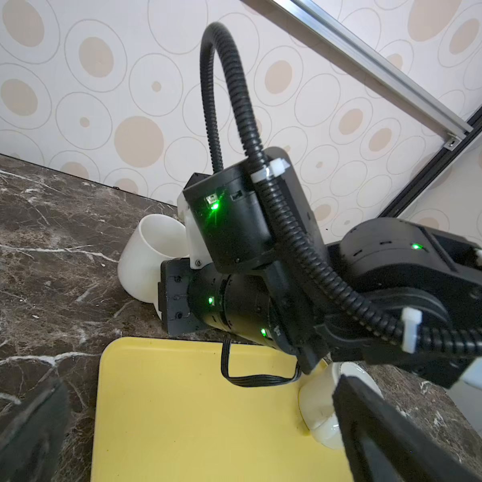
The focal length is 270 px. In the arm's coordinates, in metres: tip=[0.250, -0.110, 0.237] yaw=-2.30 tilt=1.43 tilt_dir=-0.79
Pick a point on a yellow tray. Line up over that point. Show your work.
Yellow tray: pixel (182, 425)
Where the gripper would land: below the picture
Gap right in the picture ≈ 0.085 m
Gap up in the picture ≈ 0.089 m
Picture right, in the arm's axes = (cos(yaw), sin(yaw)) = (cos(-2.30), sin(-2.30)) = (-0.666, -0.746)
Picture up, in the arm's axes = (-sin(yaw), cos(yaw)) = (0.746, -0.666)
Move = gap right × picture right + gap up × picture up = 0.085 × (-0.666, -0.746) + 0.089 × (0.746, -0.666) = (0.010, -0.123) m
Target = tip + move = (0.250, -0.110) + (0.010, -0.123) = (0.260, -0.233) m
Length of the move = √(0.010² + (-0.123)²) = 0.123 m
Lined up already (within 0.02 m)? 0.123 ≥ 0.02, so no
